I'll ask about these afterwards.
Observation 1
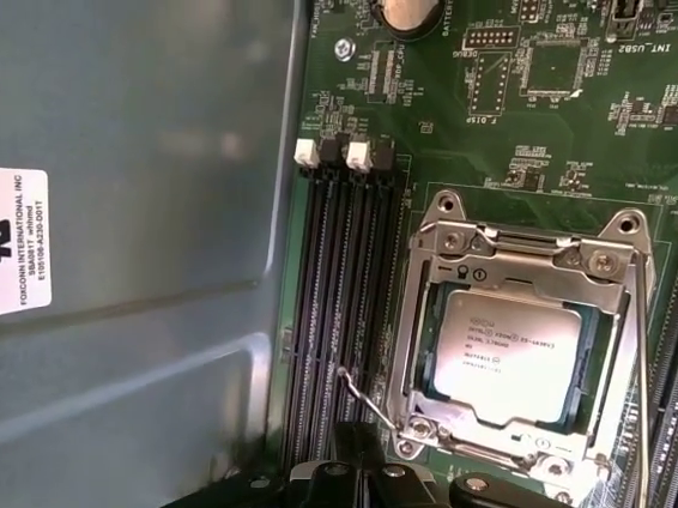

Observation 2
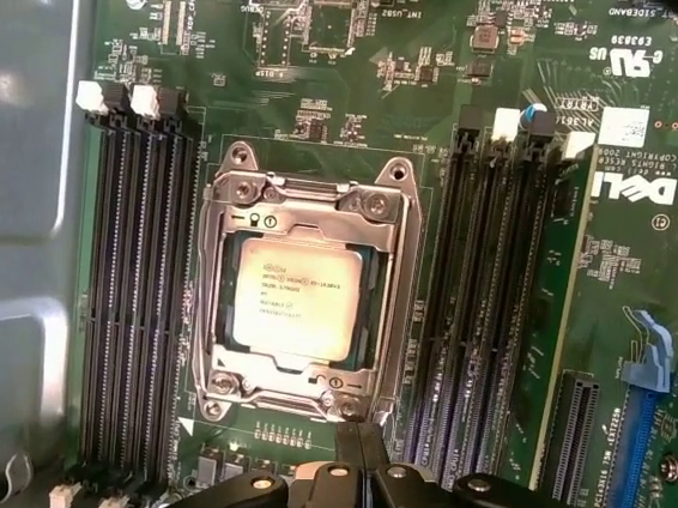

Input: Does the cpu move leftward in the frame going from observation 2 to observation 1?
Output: no
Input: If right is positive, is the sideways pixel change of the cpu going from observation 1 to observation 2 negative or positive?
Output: negative
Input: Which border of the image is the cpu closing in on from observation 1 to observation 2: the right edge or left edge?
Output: left edge
